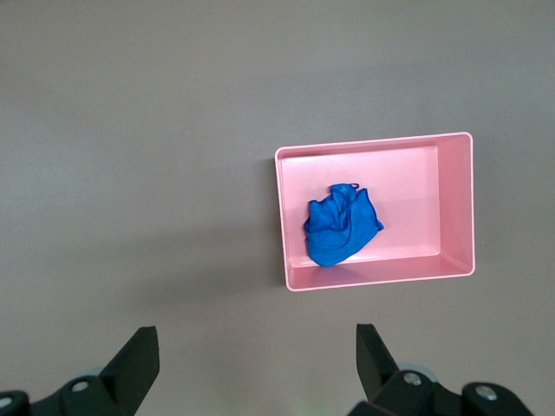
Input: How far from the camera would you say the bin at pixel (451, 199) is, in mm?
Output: ~612mm
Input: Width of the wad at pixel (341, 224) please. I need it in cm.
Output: ~13.6cm
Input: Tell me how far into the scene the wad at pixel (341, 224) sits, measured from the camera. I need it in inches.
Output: ~24.6in
